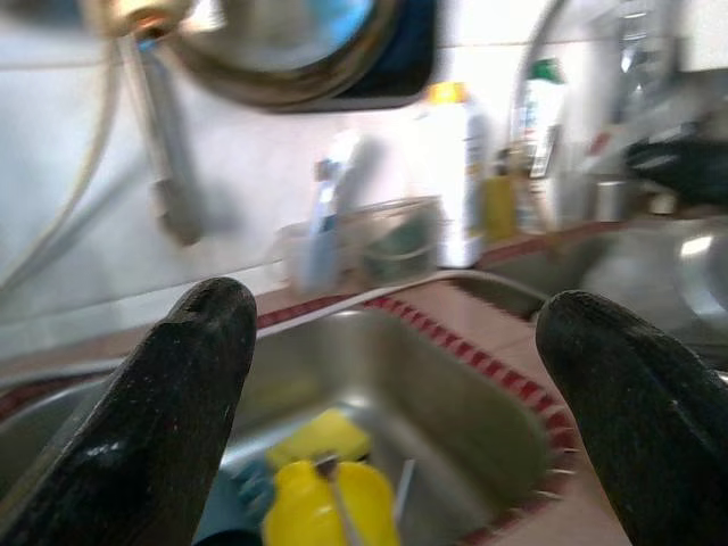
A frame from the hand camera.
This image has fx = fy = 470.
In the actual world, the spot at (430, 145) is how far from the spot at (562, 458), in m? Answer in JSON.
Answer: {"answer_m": 0.390}
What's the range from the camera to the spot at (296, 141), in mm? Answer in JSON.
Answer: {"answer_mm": 554}
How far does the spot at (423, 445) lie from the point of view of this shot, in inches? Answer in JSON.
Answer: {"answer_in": 19.2}
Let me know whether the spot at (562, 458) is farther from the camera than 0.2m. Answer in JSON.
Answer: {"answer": true}
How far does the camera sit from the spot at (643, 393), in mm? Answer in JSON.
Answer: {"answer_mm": 69}
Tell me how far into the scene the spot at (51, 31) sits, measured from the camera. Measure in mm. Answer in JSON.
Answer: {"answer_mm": 423}
